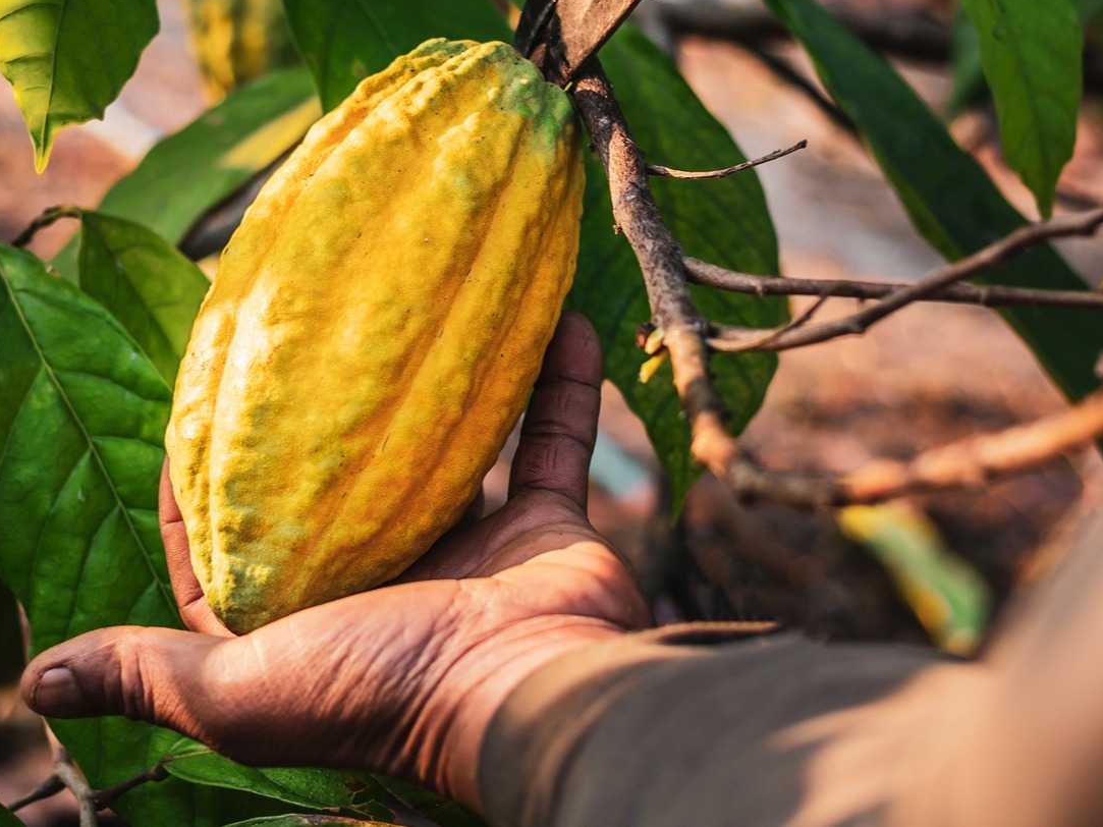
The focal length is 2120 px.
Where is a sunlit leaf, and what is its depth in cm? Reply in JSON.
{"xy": [943, 182], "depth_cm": 69.6}
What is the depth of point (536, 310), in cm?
52.8
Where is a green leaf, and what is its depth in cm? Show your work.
Position in the image: (698, 230)
Edge pixels: (658, 47), (683, 497)
Span in pixels = √((683 - 658)² + (497 - 47)²) = 451 px
Real span ≈ 13.4 cm
Distance from the camera = focal length × real span / span in pixels = 2120 × 13.4 / 451 = 63.0 cm
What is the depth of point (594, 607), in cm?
48.1
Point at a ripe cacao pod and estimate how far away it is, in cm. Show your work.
Position in the image: (375, 328)
Edge pixels: (227, 624), (511, 49)
Span in pixels = √((511 - 227)² + (624 - 49)²) = 641 px
Real span ≈ 15.6 cm
Distance from the camera = focal length × real span / span in pixels = 2120 × 15.6 / 641 = 51.6 cm
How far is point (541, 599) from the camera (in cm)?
48.1
